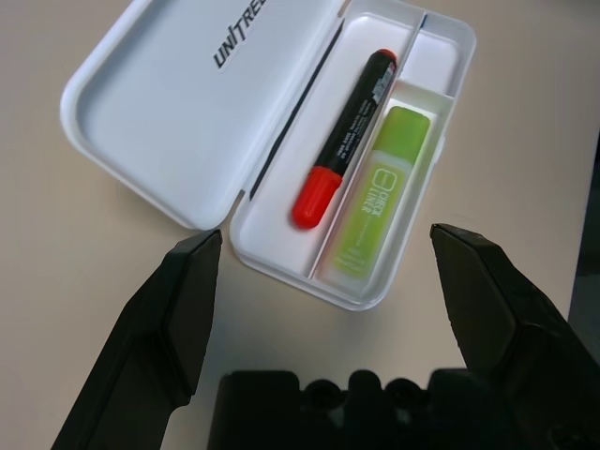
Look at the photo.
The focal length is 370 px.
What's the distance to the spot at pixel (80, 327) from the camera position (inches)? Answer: 6.9 in
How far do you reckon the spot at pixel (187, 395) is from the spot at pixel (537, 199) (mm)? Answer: 213 mm
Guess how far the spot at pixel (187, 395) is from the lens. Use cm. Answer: 9.0 cm
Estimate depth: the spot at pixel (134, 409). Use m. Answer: 0.073 m
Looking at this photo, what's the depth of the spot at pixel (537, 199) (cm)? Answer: 21.3 cm
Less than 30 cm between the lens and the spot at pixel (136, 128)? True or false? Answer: true
